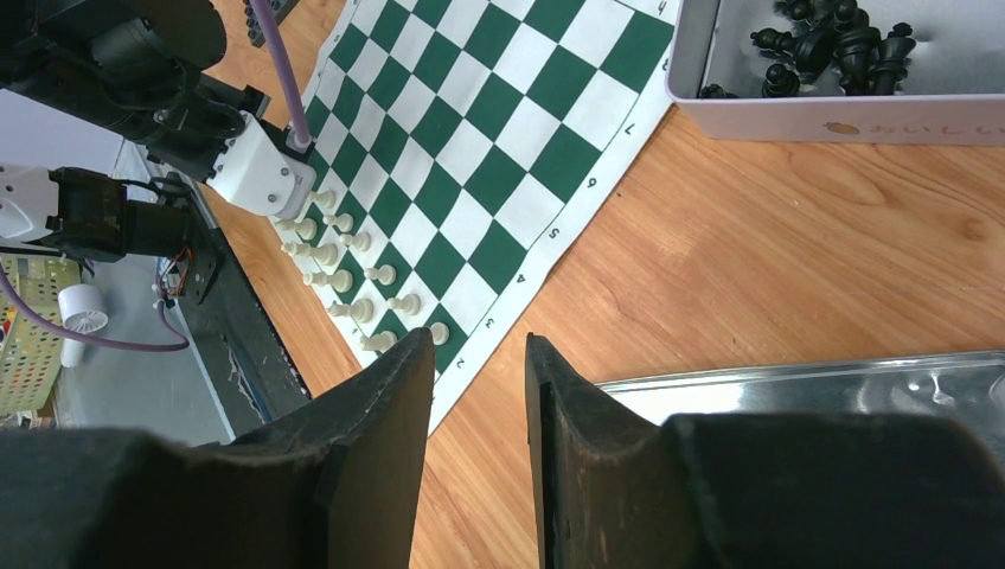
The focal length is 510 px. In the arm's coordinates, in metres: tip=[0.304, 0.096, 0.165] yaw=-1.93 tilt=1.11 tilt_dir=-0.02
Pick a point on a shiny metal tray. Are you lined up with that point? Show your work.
Shiny metal tray: pixel (943, 385)
Spot straight below the gripper: (647, 343)
Gap right in the image ≈ 0.120 m
Gap up in the image ≈ -0.018 m
Image right, in the arm's axes = (cos(yaw), sin(yaw)) = (cos(-1.93), sin(-1.93)) = (-0.352, -0.936)
Image up, in the arm's axes = (-sin(yaw), cos(yaw)) = (0.936, -0.352)
Move = gap right × image right + gap up × image up = 0.120 × (-0.352, -0.936) + (-0.018) × (0.936, -0.352) = (-0.059, -0.106) m
Goal = tip + move = (0.304, 0.096) + (-0.059, -0.106) = (0.245, -0.010) m
Distance to move = √((-0.059)² + (-0.106)²) = 0.121 m
Lined up (within 0.02 m)? 0.121 ≥ 0.02, so no
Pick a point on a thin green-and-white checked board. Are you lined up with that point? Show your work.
Thin green-and-white checked board: pixel (486, 103)
Spot straight below the gripper: (647, 343)
Gap right in the image ≈ -0.104 m
Gap up in the image ≈ 0.166 m
Image right, in the arm's axes = (cos(yaw), sin(yaw)) = (cos(-1.93), sin(-1.93)) = (-0.352, -0.936)
Image up, in the arm's axes = (-sin(yaw), cos(yaw)) = (0.936, -0.352)
Move = gap right × image right + gap up × image up = -0.104 × (-0.352, -0.936) + 0.166 × (0.936, -0.352) = (0.192, 0.039) m
Goal = tip + move = (0.304, 0.096) + (0.192, 0.039) = (0.496, 0.135) m
Distance to move = √(0.192² + 0.039²) = 0.196 m
Lined up (within 0.02 m)? 0.196 ≥ 0.02, so no
